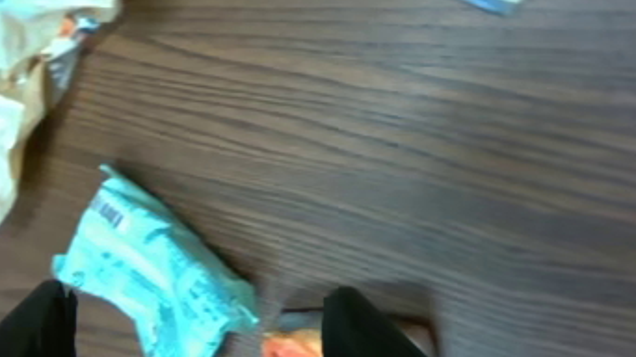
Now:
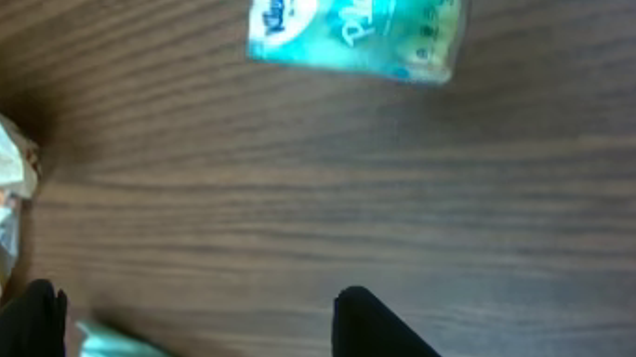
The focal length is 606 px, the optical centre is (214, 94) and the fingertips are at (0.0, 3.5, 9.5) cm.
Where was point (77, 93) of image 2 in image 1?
out of view
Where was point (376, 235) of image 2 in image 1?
[404, 143]
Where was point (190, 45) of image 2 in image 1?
out of view
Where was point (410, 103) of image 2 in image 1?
[471, 28]
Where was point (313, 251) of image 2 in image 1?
[340, 147]
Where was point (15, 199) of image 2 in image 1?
[83, 35]
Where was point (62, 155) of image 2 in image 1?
[133, 11]
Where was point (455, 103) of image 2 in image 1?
[512, 38]
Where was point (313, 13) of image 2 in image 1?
out of view
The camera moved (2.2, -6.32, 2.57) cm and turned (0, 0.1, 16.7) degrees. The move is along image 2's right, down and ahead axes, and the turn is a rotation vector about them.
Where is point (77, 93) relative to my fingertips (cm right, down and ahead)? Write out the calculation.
Match in image 1: out of view, so can't triangulate
Estimated depth ≈ 30.5 cm
Right of the camera = (x - centre x) × depth / focal length = (77 - 214) × 30.5 / 606 = -6.9 cm
Down from the camera = (y - centre y) × depth / focal length = (93 - 94) × 30.5 / 606 = -0.1 cm
Offset = (right, down, depth) - fingertips = (-6.9, -0.1, 30.5) - (0.0, 3.5, 9.5) = (-6.9, -3.6, 21.0) cm
Would closing now pinch that exact spot? no
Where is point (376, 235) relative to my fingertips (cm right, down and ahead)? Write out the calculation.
Match in image 1: (404, 143)
Lens distortion: small
Corrected for the turn = (404, 143) rotated by (0, -0.1, -16.7) degrees = (409, 86)
Parallax in y = 86 - 235 = -149 px
Pixels from centre = 86 - 94 = -8 px
Depth = (focal length × move down - pixels from centre × move ahead) / parallax = (606 × (-6.32) - (-8) × 2.57) / (-149) = (-3829.92 - (-20.56)) / (-149) = -3809.36 / (-149) = 25.6 cm
Right of the camera = (x - centre x) × depth / focal length = (376 - 214) × 25.6 / 606 = 6.8 cm
Down from the camera = (y - centre y) × depth / focal length = (235 - 94) × 25.6 / 606 = 6.0 cm
Offset = (right, down, depth) - fingertips = (6.8, 6.0, 25.6) - (0.0, 3.5, 9.5) = (6.8, 2.5, 16.1) cm
Would closing now pinch that exact spot? no
